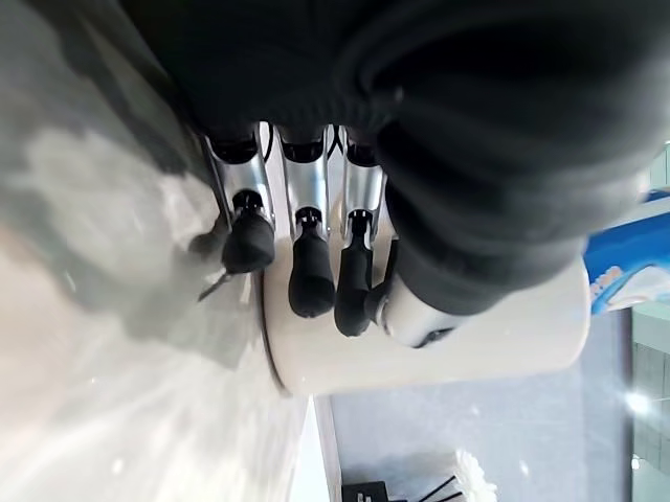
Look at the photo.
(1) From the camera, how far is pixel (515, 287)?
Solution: ~7.0 centimeters
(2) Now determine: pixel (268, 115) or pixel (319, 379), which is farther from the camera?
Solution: Pixel (319, 379)
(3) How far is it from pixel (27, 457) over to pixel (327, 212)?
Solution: ~12.6 centimeters
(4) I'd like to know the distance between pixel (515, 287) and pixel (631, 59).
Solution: ~4.3 centimeters
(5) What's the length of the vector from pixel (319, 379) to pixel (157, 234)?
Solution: ~12.4 centimeters
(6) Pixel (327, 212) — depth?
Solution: ~15.3 centimeters
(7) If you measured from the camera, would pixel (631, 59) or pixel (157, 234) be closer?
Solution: Pixel (631, 59)
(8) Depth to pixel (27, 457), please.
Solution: ~4.7 centimeters
